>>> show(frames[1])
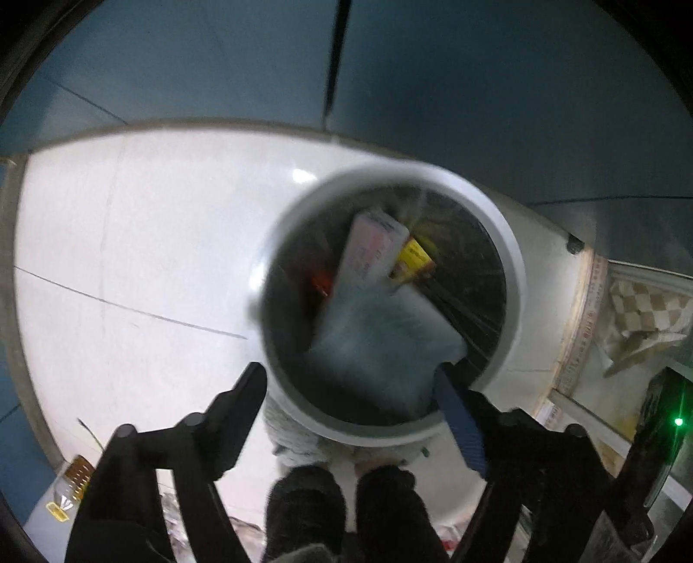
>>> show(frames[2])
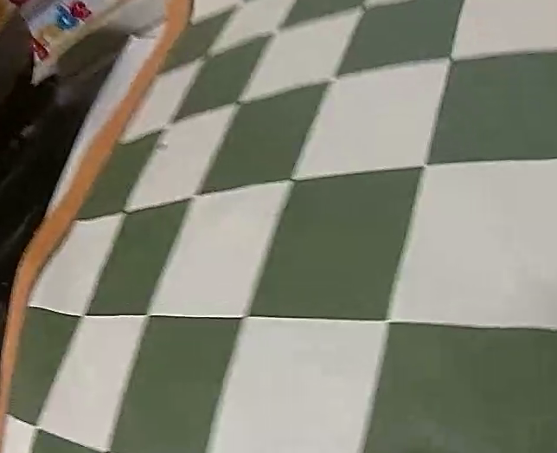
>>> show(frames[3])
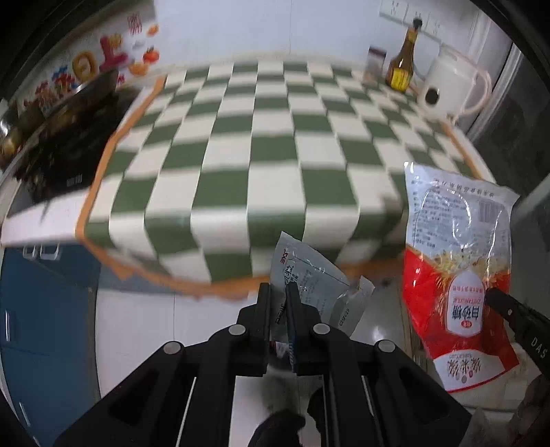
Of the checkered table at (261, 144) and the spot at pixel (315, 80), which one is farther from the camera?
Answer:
spot at pixel (315, 80)
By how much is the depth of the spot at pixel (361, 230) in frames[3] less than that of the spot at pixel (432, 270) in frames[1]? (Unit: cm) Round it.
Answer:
5
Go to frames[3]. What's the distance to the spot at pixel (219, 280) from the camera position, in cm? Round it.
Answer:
44
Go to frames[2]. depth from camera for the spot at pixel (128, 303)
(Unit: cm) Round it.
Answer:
31
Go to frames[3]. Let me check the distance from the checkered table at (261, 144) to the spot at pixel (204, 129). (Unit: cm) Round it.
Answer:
13
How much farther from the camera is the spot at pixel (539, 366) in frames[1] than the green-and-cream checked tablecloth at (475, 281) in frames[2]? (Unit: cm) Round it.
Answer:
42
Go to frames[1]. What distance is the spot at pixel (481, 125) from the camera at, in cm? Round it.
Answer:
20
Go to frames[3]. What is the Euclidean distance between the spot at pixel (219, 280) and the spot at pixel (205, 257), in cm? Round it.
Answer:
10
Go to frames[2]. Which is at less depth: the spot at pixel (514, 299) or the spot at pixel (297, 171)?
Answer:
spot at pixel (514, 299)
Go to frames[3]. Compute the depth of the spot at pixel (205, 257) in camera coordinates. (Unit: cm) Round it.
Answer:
36
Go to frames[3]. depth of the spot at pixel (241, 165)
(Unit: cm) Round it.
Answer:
31
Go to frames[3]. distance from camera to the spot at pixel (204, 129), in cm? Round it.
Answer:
35
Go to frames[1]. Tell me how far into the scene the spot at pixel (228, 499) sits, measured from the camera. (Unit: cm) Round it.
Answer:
58
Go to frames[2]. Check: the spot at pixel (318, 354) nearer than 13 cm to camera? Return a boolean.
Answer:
False
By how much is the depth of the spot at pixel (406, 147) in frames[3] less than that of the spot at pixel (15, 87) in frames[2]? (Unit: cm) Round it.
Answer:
8
